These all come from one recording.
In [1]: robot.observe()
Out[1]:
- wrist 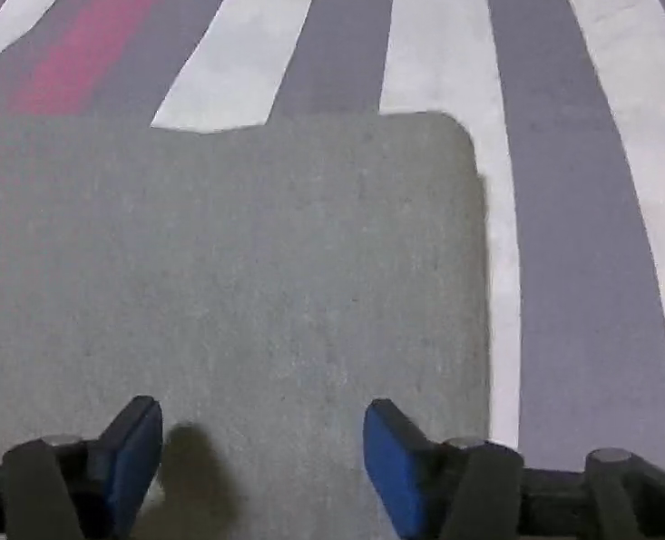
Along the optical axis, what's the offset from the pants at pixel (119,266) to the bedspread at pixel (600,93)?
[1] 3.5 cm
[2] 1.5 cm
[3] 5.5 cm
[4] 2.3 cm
3
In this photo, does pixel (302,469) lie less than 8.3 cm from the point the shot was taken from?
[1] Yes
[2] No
2
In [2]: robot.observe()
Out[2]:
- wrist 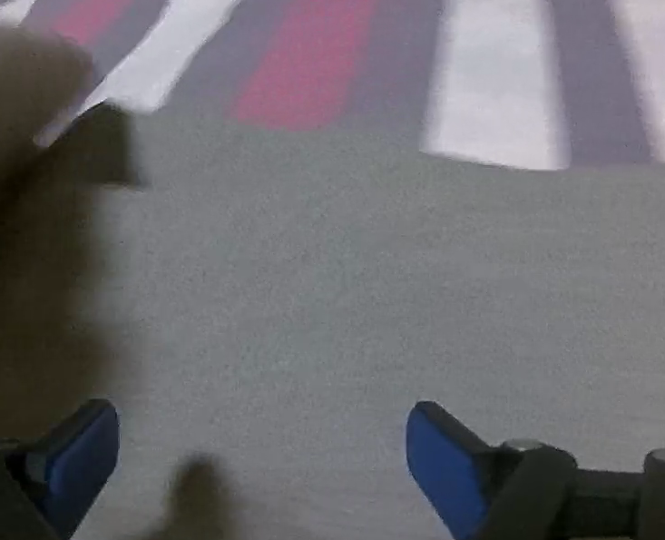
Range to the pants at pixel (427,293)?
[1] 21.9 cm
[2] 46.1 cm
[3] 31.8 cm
1
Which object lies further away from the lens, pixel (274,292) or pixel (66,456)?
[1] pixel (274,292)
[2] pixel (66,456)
1
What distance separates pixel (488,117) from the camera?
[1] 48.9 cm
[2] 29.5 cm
2
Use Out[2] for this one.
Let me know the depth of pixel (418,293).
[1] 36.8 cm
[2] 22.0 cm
2
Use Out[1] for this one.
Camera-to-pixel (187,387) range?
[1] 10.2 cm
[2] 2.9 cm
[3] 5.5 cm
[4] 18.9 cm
4
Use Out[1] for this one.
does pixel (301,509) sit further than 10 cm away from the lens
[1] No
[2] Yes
2
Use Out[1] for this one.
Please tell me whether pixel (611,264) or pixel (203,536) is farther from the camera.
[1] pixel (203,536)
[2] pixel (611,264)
2
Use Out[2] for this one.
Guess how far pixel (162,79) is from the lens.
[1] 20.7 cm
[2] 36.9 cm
2
